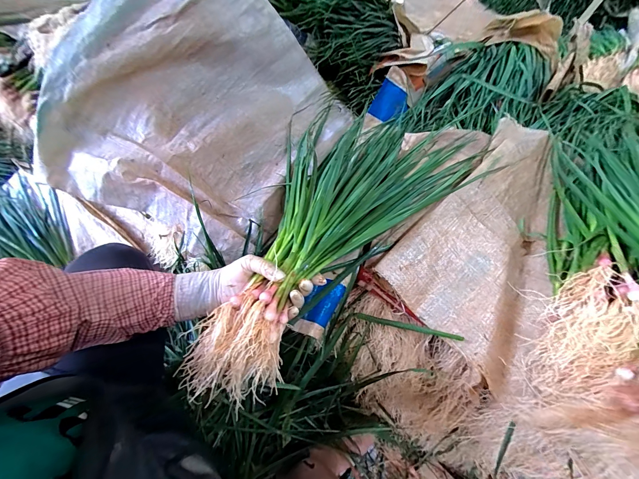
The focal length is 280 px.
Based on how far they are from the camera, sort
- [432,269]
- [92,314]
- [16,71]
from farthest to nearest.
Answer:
[16,71]
[432,269]
[92,314]

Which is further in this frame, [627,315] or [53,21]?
[53,21]

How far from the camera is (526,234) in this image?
20.36 inches

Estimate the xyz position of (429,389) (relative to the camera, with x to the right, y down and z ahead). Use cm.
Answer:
(19.0, 25.9, 47.7)

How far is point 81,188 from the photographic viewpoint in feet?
1.794

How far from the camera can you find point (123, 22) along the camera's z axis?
1.714 ft

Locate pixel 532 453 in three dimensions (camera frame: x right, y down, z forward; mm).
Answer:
(329, 332, 427)

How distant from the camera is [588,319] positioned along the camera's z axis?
1.150ft

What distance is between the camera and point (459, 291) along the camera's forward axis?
444mm

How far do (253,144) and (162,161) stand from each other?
0.188 meters

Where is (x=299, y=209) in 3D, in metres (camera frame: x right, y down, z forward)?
(-0.035, -0.051, 0.471)

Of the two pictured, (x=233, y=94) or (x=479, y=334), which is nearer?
(x=479, y=334)

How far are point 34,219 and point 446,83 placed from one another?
3.891 feet

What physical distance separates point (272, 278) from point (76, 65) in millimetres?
548

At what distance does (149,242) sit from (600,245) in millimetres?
947

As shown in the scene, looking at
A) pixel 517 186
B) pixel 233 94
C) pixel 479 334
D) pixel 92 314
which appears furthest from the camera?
pixel 233 94

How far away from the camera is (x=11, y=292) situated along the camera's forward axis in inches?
10.61

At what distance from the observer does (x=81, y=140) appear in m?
0.550

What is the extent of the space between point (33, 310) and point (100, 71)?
1.543 ft

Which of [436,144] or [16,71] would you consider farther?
[16,71]

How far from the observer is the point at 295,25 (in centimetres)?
71.0

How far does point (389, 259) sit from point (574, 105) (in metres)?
0.696

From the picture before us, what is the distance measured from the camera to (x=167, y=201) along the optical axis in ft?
1.823
